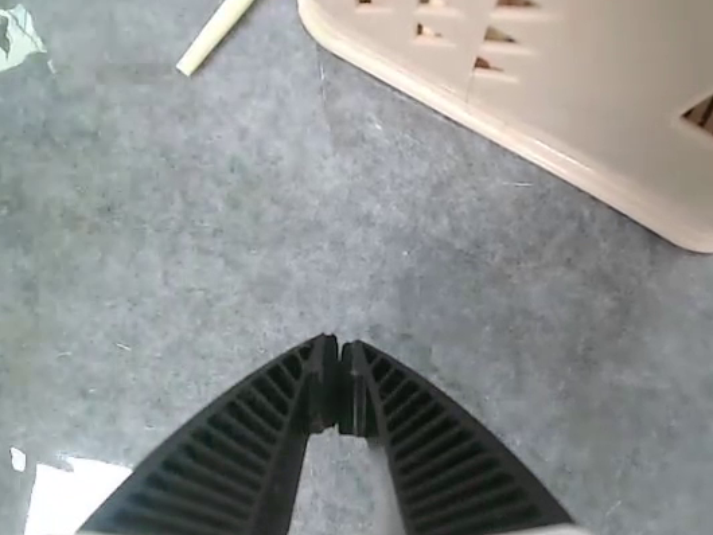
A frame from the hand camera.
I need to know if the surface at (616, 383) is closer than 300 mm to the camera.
Yes

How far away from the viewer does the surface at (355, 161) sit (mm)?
Roughly 169 mm.

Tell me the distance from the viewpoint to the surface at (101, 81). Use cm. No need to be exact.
Its depth is about 17 cm.

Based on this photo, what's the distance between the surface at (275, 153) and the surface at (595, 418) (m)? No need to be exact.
That's roughly 0.11 m.

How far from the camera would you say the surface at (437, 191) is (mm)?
167 mm or so.

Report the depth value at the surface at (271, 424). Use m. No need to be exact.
I'd estimate 0.11 m.

